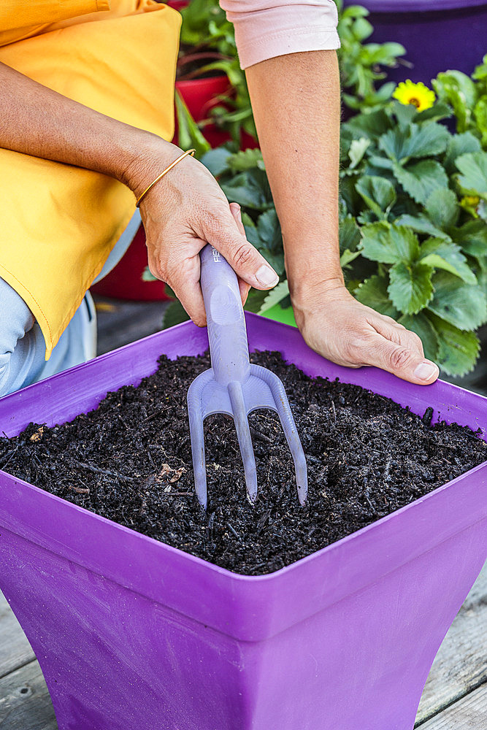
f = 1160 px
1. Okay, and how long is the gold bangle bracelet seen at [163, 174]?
about 6.6 cm
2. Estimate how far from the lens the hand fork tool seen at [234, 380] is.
about 84.9 cm
